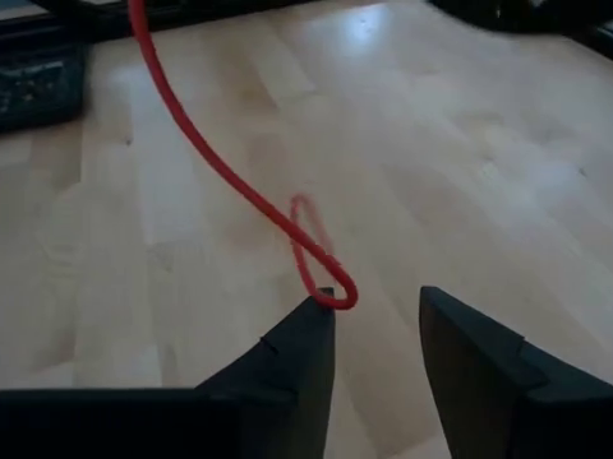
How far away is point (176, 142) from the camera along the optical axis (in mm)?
365

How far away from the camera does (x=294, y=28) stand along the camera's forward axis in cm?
51.3

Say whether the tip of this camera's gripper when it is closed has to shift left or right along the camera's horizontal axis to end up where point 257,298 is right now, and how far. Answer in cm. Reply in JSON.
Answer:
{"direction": "left", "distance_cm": 4.8}

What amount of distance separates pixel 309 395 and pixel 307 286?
0.18m

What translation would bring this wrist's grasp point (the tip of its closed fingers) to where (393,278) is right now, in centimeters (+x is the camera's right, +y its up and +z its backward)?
(3.3, -1.0, -13.8)

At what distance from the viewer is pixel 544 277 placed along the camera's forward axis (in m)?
0.23

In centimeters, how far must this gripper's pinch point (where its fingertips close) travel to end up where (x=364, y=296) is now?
13.3

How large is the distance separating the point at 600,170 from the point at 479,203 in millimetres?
104

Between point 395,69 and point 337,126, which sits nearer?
point 337,126

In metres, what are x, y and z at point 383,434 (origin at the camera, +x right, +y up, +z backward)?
(0.036, -0.094, -0.187)

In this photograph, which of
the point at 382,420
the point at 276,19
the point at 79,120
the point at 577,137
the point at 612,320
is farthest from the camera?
the point at 276,19

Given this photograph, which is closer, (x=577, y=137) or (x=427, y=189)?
(x=427, y=189)

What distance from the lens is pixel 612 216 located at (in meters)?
0.26

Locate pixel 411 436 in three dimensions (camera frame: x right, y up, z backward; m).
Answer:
(0.048, -0.095, -0.185)

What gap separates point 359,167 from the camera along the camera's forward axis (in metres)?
0.32

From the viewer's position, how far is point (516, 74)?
398 mm

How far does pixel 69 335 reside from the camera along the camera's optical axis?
24.1 centimetres

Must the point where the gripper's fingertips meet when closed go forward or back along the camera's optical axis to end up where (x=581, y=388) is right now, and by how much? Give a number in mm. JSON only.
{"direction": "back", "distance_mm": 53}

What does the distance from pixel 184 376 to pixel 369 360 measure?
96 mm

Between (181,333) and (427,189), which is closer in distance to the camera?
(181,333)

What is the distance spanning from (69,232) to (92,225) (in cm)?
1.5

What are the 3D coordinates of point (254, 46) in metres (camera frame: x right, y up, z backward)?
(-0.059, 0.212, -0.486)

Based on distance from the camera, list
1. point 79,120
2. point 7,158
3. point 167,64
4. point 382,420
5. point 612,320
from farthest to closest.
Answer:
point 167,64 → point 79,120 → point 7,158 → point 612,320 → point 382,420

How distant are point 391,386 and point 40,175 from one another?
318 millimetres

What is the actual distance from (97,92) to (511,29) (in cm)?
46.5

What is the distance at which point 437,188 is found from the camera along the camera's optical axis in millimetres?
295

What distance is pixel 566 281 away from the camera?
232 millimetres
